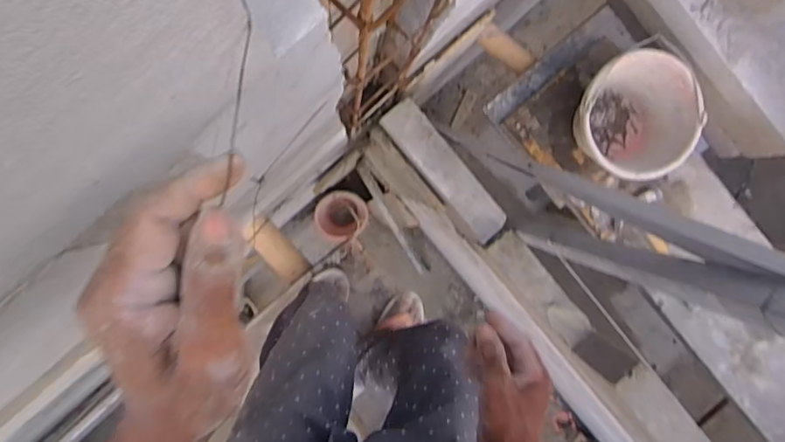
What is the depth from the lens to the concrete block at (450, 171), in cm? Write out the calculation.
Opposite edges: (392, 107), (496, 234)
True size parallel to the image plane ~ 35.6 cm
Apparent size = sqrt((496 - 392)**2 + (234 - 107)**2) = 164 px
Focal length ~ 510 px
Distance = focal length * true size / apparent size = 510 * 35.6 / 164 = 110.7 cm
